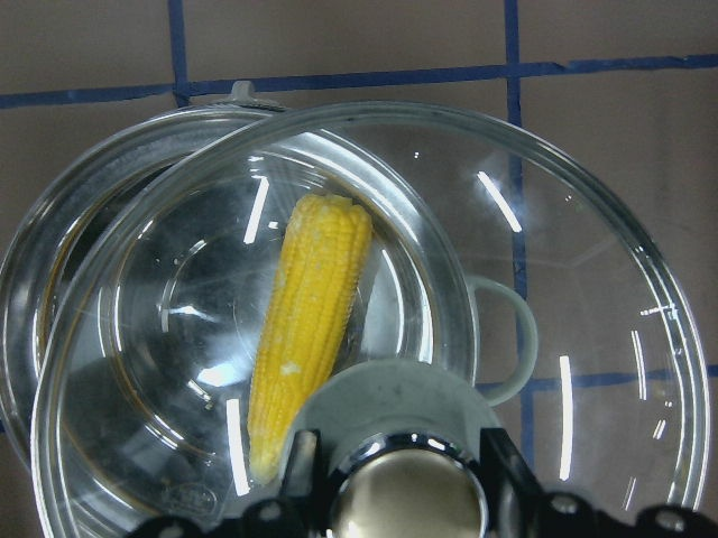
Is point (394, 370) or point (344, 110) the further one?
point (344, 110)

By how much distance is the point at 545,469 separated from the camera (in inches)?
16.16

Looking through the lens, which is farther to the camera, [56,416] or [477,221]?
[477,221]

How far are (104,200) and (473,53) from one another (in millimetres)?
272

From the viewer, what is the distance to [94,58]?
14.63 inches

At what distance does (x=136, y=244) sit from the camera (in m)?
0.264

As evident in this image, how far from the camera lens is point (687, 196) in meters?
0.396

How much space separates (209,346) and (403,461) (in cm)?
21.6

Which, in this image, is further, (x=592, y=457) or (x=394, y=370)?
(x=592, y=457)

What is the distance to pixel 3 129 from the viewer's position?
37.3 cm

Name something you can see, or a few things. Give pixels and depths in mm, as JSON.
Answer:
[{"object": "lid", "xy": [562, 280], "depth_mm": 398}, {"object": "corn", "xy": [307, 326], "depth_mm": 299}]

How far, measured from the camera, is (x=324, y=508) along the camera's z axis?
13.6cm

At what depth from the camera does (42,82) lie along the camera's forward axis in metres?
0.371

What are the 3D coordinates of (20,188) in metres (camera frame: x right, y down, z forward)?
(-0.247, -0.058, 0.377)

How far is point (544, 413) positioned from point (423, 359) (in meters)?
0.162

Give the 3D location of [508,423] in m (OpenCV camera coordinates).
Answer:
(0.114, 0.120, 0.406)

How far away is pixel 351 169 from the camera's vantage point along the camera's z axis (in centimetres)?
23.9

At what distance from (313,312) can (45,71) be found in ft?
0.882
